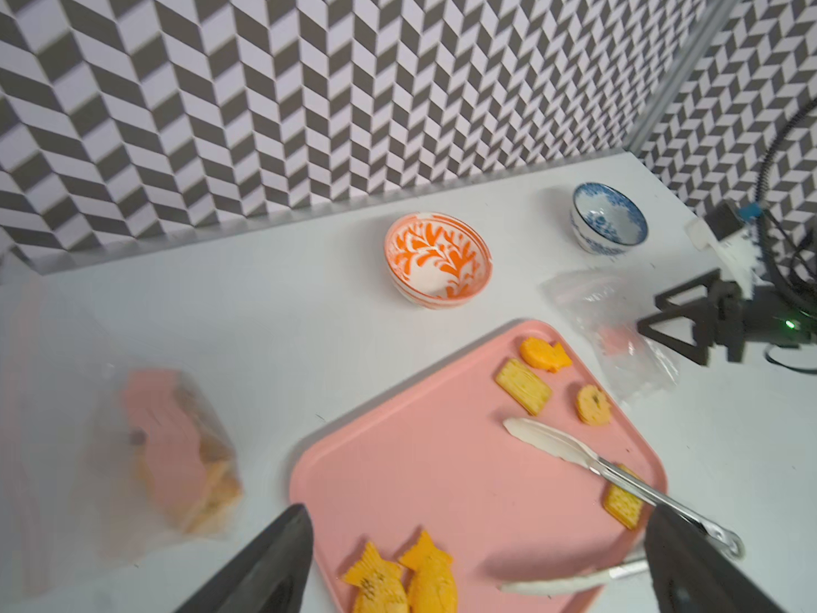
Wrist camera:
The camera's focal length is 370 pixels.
To line the gripper up with the fish at (373,574), it should move 6.5 centimeters to the left and 19.5 centimeters down.
To bring the tool in line with the pink tray at (429,465), nudge it left.
The remaining forward travel before the fingers are even with the fish at (373,574) is 9.5 centimeters.
